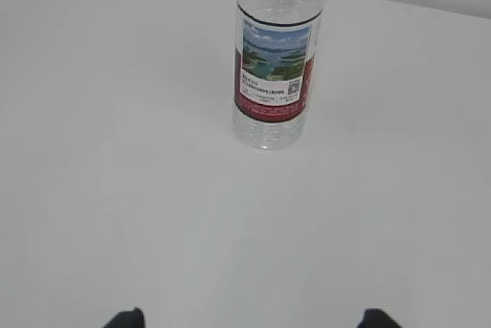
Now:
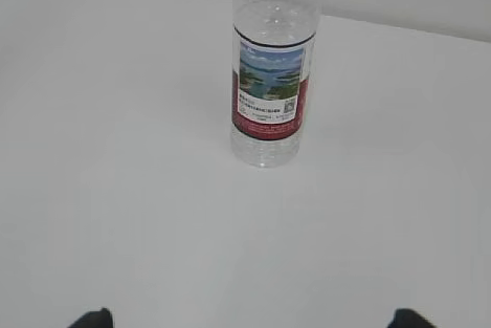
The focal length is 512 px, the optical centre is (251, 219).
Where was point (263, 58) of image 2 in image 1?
[267, 37]
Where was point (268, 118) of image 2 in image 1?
[271, 100]
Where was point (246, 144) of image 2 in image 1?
[249, 125]
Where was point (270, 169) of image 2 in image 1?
[273, 152]
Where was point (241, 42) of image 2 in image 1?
[244, 20]
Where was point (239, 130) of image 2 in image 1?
[241, 112]
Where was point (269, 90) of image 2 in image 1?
[273, 71]
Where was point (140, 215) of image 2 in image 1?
[140, 198]
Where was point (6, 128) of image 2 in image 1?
[3, 107]
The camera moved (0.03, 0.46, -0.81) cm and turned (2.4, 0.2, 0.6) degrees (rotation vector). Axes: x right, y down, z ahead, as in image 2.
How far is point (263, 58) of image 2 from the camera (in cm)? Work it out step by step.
Match in image 1: (267, 37)
Lens distortion: small
With the camera's turn undone = (267, 37) rotated by (-2.4, -0.2, -0.6) degrees = (263, 61)
Shift in y = 61 − 58 = 3 px, too small to triangulate
Depth by eye ≈ 37.5 cm
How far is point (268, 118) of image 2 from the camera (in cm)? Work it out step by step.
Match in image 1: (271, 100)
Lens distortion: small
With the camera's turn undone = (271, 100) rotated by (-2.4, -0.2, -0.6) degrees = (268, 122)
Shift in y = 122 − 118 = 4 px, too small to triangulate
Depth by eye ≈ 41.6 cm
